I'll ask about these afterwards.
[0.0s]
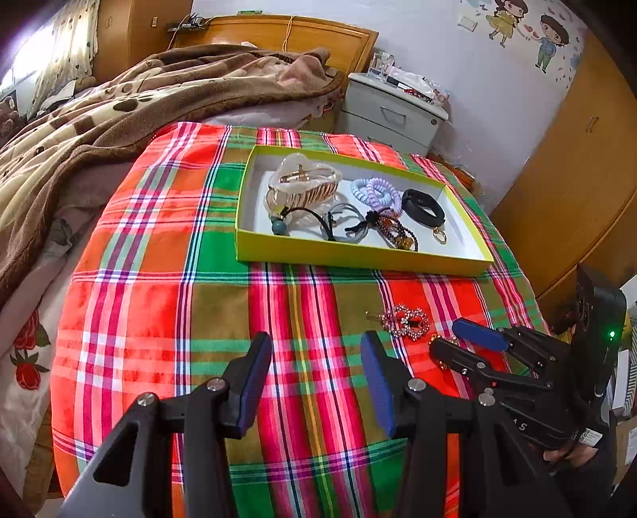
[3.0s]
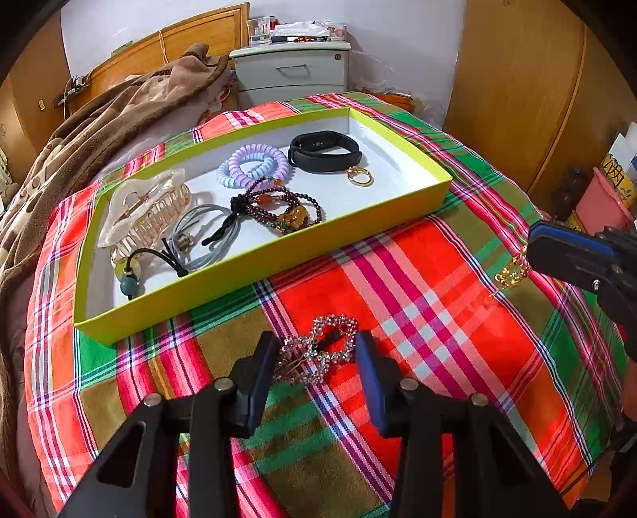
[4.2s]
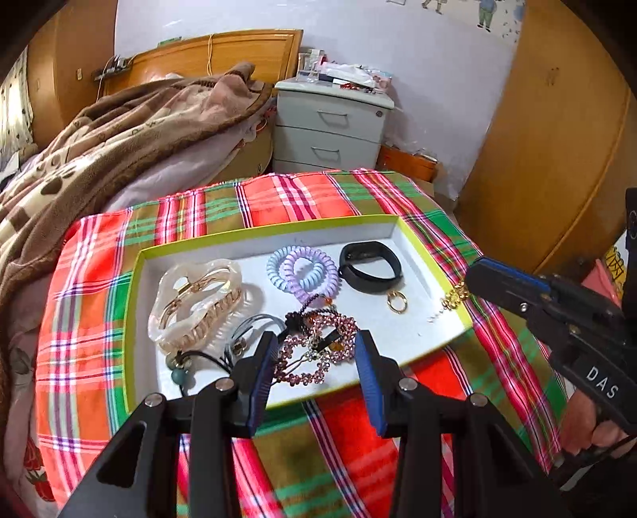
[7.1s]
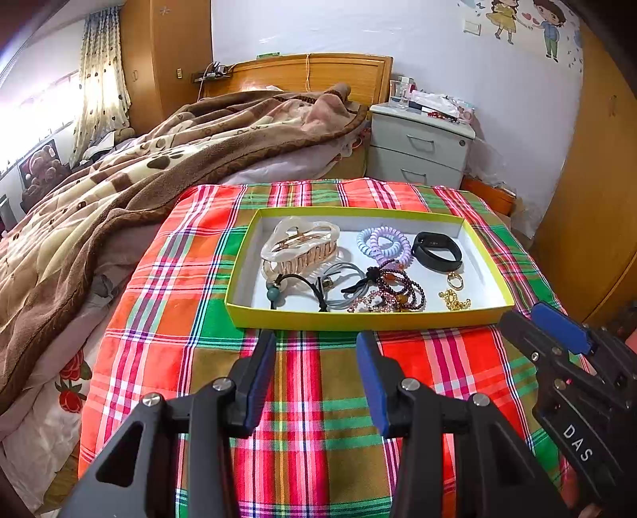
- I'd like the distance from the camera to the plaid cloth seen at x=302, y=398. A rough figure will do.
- 0.17 meters
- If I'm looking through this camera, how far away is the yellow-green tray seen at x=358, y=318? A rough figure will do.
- 0.19 meters
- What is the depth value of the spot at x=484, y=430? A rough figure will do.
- 0.05 meters
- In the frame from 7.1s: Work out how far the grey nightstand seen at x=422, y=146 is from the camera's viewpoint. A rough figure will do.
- 0.75 meters
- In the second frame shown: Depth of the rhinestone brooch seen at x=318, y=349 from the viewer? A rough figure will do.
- 0.12 meters
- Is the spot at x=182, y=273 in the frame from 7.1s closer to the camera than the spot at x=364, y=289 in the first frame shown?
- no
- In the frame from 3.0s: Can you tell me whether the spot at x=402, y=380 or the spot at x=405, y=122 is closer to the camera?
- the spot at x=402, y=380
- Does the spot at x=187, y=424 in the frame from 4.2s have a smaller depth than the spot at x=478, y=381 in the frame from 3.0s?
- yes
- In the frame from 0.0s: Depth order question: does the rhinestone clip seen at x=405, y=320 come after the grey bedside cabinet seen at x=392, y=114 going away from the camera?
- no
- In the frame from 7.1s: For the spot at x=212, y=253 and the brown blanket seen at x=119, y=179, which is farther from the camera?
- the brown blanket seen at x=119, y=179
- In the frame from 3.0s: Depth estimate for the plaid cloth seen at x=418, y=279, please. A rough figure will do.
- 0.14 meters
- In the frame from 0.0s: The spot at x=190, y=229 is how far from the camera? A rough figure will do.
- 0.20 meters
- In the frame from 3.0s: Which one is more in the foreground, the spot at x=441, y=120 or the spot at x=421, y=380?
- the spot at x=421, y=380
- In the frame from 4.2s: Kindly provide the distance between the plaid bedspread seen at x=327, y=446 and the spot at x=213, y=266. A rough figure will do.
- 0.16 meters
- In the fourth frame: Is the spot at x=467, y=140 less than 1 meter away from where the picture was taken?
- yes
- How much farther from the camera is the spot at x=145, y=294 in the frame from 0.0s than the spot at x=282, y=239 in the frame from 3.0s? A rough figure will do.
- 0.03 meters
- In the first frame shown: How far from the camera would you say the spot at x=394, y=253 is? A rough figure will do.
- 0.20 meters
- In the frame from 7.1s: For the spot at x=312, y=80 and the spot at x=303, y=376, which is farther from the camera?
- the spot at x=312, y=80
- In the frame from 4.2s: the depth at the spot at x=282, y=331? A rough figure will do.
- 0.18 meters
